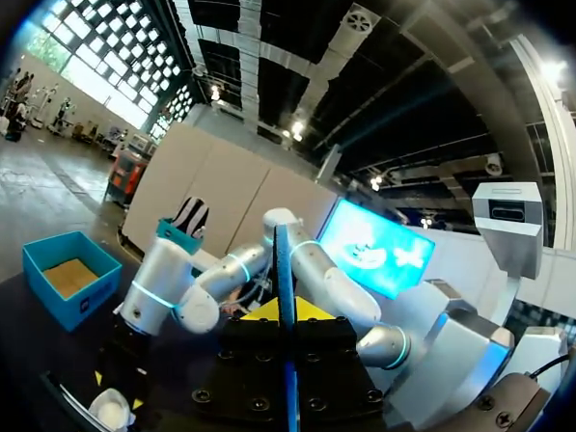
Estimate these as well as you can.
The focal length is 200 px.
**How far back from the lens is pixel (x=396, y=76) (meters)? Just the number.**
3.36

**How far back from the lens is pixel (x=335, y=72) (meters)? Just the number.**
3.84

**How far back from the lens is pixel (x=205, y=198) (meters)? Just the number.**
2.21

